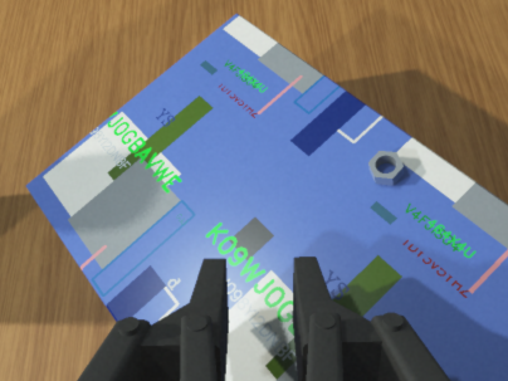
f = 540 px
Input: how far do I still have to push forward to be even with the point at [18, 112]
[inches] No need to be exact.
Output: approximately 7 in
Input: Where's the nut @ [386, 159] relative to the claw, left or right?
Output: right
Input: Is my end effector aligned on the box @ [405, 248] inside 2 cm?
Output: no
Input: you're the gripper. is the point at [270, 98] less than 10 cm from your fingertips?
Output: yes
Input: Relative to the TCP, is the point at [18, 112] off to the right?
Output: no
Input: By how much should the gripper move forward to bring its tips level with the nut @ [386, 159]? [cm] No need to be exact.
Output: approximately 4 cm
